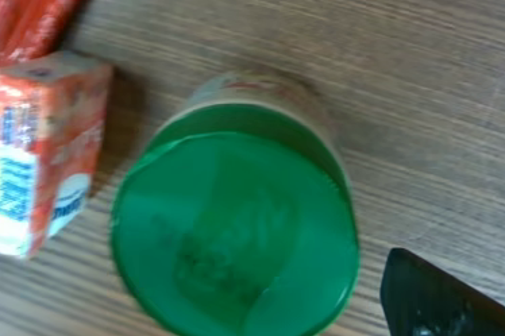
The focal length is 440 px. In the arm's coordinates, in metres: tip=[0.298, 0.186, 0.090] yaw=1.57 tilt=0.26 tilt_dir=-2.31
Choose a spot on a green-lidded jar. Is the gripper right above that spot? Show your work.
Green-lidded jar: pixel (236, 236)
Where the gripper would land: (201, 229)
Error right in the image ≈ 0.009 m
Error up in the image ≈ -0.001 m
Image right, in the arm's axes = (cos(yaw), sin(yaw)) = (cos(1.57), sin(1.57)) = (0.001, 1.000)
Image up, in the arm's axes = (-sin(yaw), cos(yaw)) = (-1.000, 0.001)
Move = error right × image right + error up × image up = 0.009 × (0.001, 1.000) + (-0.001) × (-1.000, 0.001) = (0.001, 0.009) m
Target = tip + move = (0.298, 0.186) + (0.001, 0.009) = (0.299, 0.195) m
Length of the move = √(0.001² + 0.009²) = 0.009 m
Lined up (within 0.02 m)? 0.009 < 0.02, so yes
